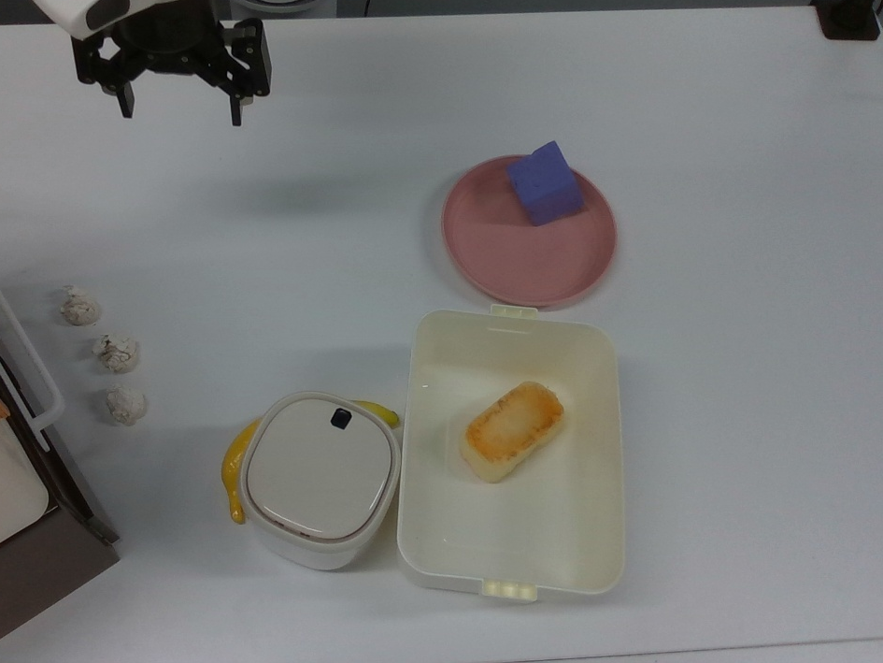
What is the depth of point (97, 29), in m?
0.629
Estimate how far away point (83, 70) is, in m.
0.661
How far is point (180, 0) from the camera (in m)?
0.566
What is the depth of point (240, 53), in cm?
63.5
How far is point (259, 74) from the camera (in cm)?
65.6
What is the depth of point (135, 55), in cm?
63.9
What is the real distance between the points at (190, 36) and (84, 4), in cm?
9.7
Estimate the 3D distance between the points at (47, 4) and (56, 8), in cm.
0.8
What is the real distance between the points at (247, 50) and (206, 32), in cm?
3.2
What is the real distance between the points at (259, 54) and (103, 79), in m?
0.134
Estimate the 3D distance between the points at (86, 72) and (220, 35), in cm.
11.8
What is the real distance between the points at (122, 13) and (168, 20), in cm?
3.2
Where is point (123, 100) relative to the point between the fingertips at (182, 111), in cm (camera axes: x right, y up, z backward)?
-4.4, 0.3, 2.6
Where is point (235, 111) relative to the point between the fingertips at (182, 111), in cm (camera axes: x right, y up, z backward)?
4.9, -0.5, 2.0
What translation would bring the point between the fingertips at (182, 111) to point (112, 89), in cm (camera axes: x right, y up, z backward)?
-5.2, 1.0, 3.3
